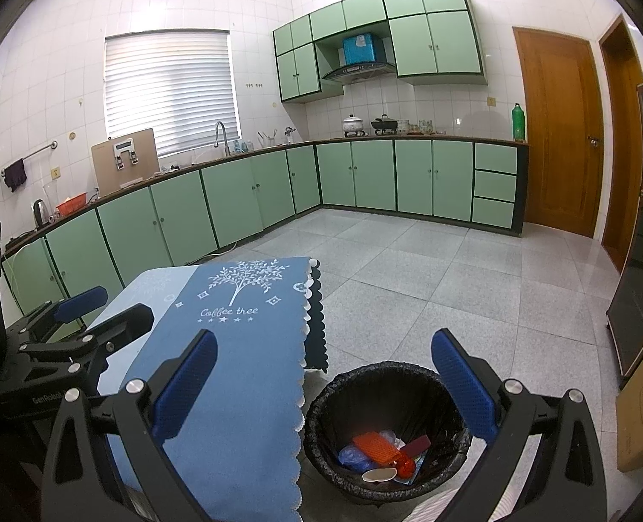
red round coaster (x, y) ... no red round coaster in this image
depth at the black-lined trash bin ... 49 cm
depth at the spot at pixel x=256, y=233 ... 244 cm
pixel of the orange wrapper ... x=375, y=448
